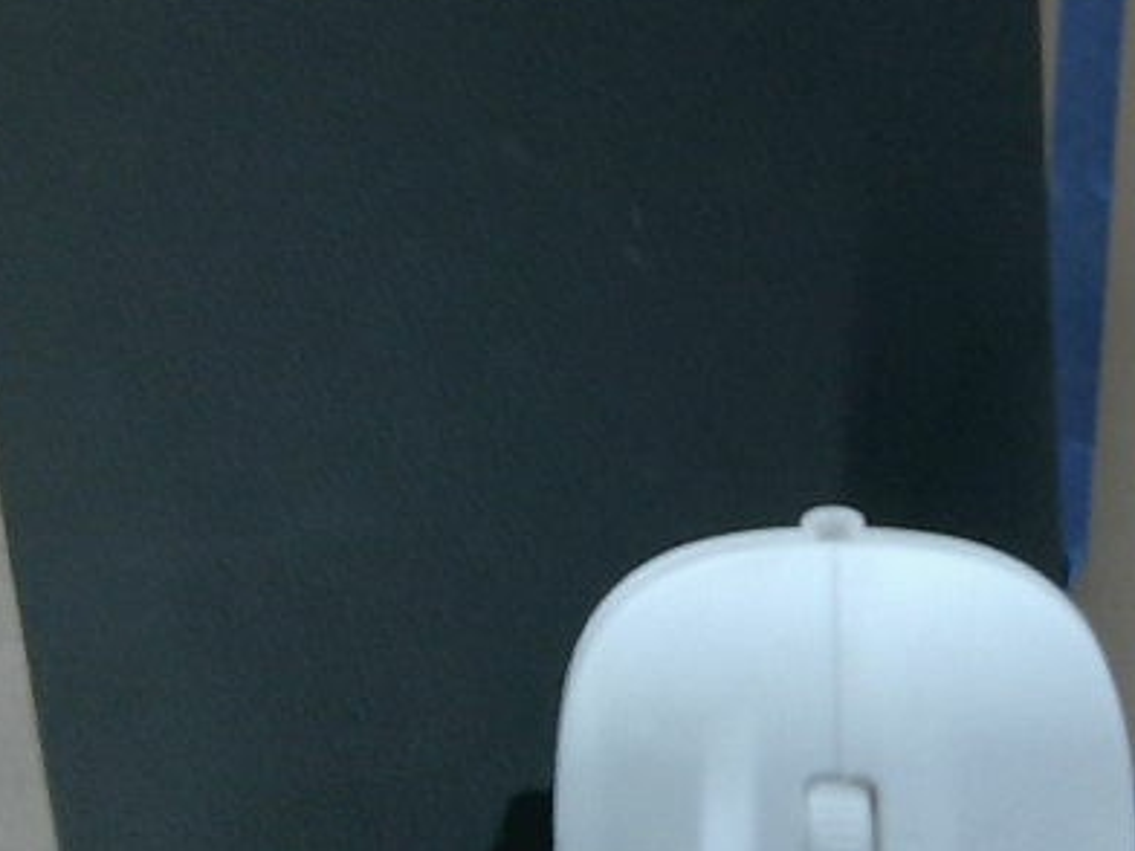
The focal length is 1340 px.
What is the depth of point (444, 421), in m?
0.206
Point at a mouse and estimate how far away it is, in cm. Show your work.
Location: (846, 800)
Opposite edges: (557, 787), (1133, 787)
Apparent span = 1133 - 557 = 576 px
Real span ~ 5.5 cm
Distance from the camera = focal length * real span / apparent span = 1340 * 5.5 / 576 = 12.8 cm
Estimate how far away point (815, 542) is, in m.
0.128
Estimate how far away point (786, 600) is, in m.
0.127
